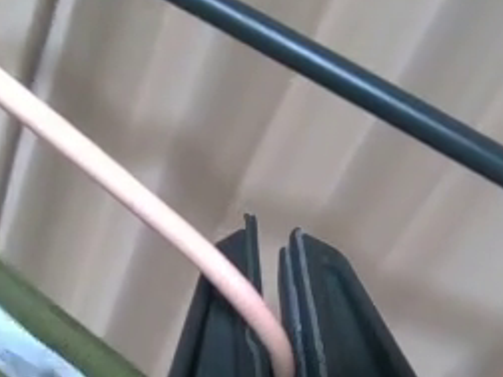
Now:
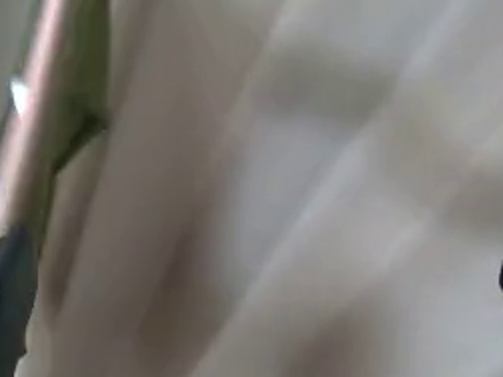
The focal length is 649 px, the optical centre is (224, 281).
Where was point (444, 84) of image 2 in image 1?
[328, 192]
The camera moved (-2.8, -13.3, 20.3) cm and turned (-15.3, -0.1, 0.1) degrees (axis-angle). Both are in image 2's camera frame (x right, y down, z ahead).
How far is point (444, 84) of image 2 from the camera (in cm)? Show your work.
Same point in image 1: (328, 192)
Lens distortion: small
Corrected for the turn = (328, 192) rotated by (15.3, 0.1, -0.1) degrees = (337, 4)
Disparity in x = 337 - 444 = -107 px
Pixels from centre = 337 - 224 = 113 px
Depth = (focal length * move right - pixels from centre * move ahead) / disparity = (649 * (-2.8) - 113 * 20.3) / (-107) = (-1817.2 - 2293.9) / (-107) = -4111.1 / (-107) = 38.4 cm
